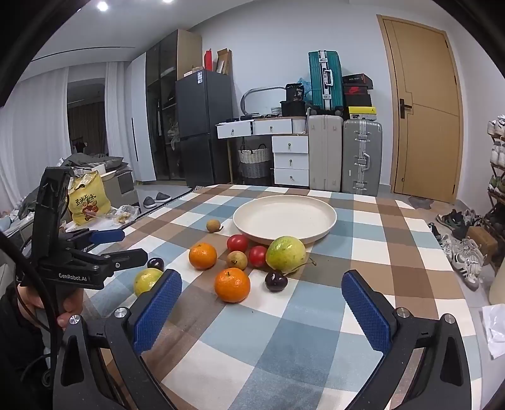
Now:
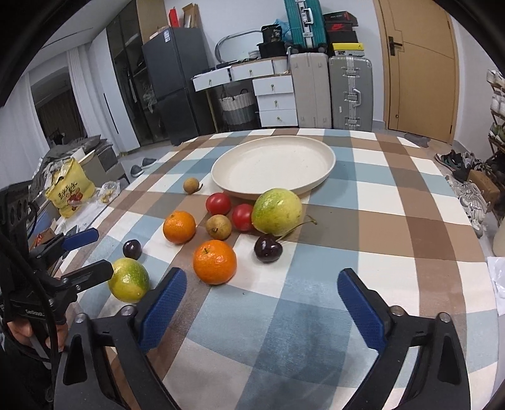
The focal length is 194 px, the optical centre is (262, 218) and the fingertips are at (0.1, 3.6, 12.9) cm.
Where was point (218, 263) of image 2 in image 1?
[237, 284]
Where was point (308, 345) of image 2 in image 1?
[302, 354]
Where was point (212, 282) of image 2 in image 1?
[228, 300]
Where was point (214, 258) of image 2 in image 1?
[234, 280]
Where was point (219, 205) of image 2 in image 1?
[238, 244]
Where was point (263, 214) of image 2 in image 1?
[275, 254]
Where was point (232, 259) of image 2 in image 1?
[248, 284]
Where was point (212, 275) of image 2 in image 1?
[230, 293]
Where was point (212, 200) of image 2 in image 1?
[233, 240]
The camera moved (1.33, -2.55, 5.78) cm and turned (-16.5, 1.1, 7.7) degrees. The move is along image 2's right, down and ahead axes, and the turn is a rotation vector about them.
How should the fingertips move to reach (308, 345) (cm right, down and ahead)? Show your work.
Same point in image 1: (302, 354)
Lens distortion: significant, but it mostly cancels in the depth
Without the rotation = (302, 354) rotated by (16.5, -1.1, -7.7) degrees = (305, 278)
Parallax in y = 278 − 345 = -67 px
Pixels from centre = 278 − 218 = 60 px
Depth = (focal length × move down − pixels from centre × move ahead) ÷ parallax = (194 × (-2.55) − 60 × 5.78) ÷ (-67) = (-494.7 − 346.8) ÷ (-67) = -841.5 ÷ (-67) = 12.6 cm
Right of the camera ≈ 3.7 cm
Down from the camera ≈ 10.0 cm
From the fingertips = (right, down, depth) − fingertips = (3.7, 10.0, 12.6) − (0.1, 3.6, 12.9) = (3.6, 6.4, -0.3) cm
Between the fingers? no
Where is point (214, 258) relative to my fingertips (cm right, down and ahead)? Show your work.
Same point in image 1: (234, 280)
Lens distortion: small
Without the rotation = (234, 280) rotated by (16.5, -1.1, -7.7) degrees = (236, 226)
Parallax in y = 226 − 258 = -32 px
Pixels from centre = 226 − 218 = 8 px
Depth = (focal length × move down − pixels from centre × move ahead) ÷ parallax = (194 × (-2.55) − 8 × 5.78) ÷ (-32) = (-494.7 − 46.24) ÷ (-32) = -540.94 ÷ (-32) = 16.9 cm
Right of the camera ≈ -4.3 cm
Down from the camera ≈ 3.6 cm
From the fingertips = (right, down, depth) − fingertips = (-4.3, 3.6, 16.9) − (0.1, 3.6, 12.9) = (-4.4, 0.0, 4.0) cm
Between the fingers? no
